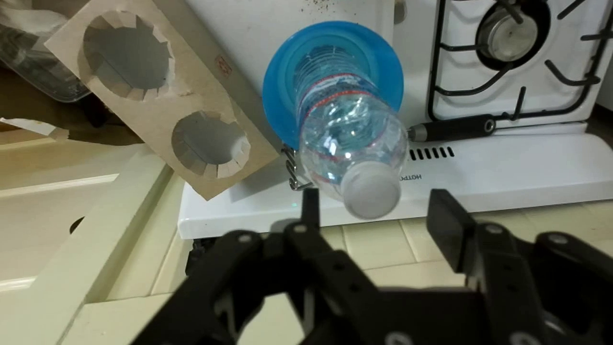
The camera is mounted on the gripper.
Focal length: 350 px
(1) The white cap seen at [371, 191] is how far from the camera? No need to be exact.
Solution: 17 centimeters
(2) Let me know whether the surface at [255, 149] is farther from the camera than 20 centimeters. (Y/N)
Solution: Y
(3) How much further from the camera does the surface at [561, 47] appear to be than the surface at [384, 80]? No need to be exact.
Solution: 17 centimeters
(4) Who is nearer to the camera, the surface at [164, 209] or the surface at [416, 226]?
Solution: the surface at [416, 226]
(5) Work out how far the surface at [561, 47] is from the white cap seen at [371, 191]. No need to be exact.
Solution: 48 centimeters
(6) Of the surface at [415, 254] and the surface at [293, 37], which is a longer way from the camera?
Solution: the surface at [415, 254]
